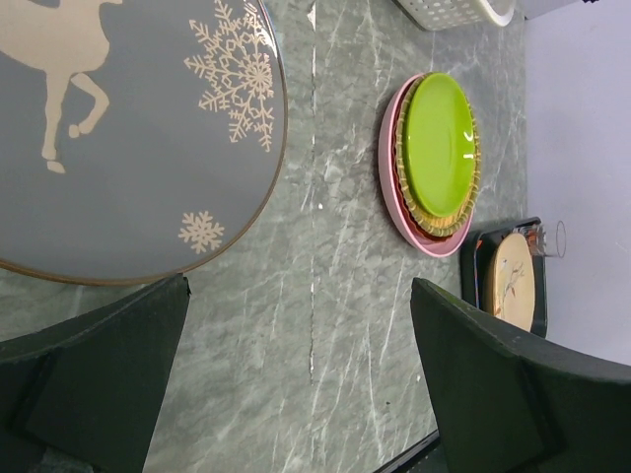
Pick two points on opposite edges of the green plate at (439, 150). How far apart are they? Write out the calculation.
Actual size ≈ 14.9 cm
Edge pixels: (437, 216), (442, 74)
Size in the image = sqrt((442 - 437)^2 + (216 - 74)^2) = 142 px
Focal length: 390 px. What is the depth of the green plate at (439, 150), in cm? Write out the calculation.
Depth = focal length * actual size / size in the image = 390 * 14.9 / 142 = 40.9 cm
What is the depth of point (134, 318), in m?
0.105
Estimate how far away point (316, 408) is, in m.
0.322
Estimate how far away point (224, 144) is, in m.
0.228
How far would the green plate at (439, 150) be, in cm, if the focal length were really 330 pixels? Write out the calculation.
Depth = focal length * actual size / size in the image = 330 * 14.9 / 142 = 34.6 cm
